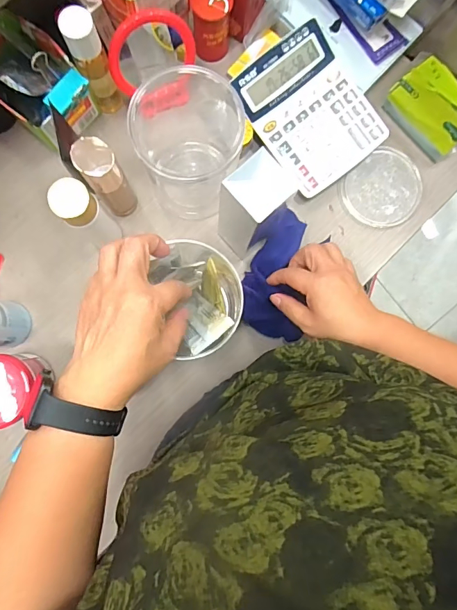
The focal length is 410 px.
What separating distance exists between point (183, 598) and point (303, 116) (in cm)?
52.1

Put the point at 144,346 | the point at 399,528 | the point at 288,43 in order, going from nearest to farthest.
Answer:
1. the point at 399,528
2. the point at 144,346
3. the point at 288,43

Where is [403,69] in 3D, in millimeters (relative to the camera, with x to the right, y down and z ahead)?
(238, -321, 558)

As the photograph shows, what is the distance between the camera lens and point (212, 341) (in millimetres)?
403

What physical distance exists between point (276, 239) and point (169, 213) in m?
0.145

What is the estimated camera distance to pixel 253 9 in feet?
1.697

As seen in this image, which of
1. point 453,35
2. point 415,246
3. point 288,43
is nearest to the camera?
point 288,43

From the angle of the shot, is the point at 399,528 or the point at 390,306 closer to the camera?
the point at 399,528

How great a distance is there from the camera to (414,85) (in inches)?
20.08

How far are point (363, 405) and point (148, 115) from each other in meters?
0.449

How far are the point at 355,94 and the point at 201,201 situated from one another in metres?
0.242

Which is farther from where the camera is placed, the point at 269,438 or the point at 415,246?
the point at 415,246

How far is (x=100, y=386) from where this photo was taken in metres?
0.308

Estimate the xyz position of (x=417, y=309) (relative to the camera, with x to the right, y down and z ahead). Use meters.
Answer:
(0.650, 0.016, 1.412)

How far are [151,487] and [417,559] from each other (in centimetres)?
15.3

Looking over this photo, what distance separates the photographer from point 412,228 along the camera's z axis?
1.824 feet

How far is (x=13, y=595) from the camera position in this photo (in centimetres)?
27.1

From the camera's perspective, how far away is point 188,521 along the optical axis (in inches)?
8.31

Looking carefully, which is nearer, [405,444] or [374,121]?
[405,444]

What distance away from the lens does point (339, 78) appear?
0.528m

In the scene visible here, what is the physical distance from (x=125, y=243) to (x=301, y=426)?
201 millimetres

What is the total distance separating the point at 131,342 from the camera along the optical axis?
1.043ft

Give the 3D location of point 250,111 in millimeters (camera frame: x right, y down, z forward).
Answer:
(28, -245, 520)
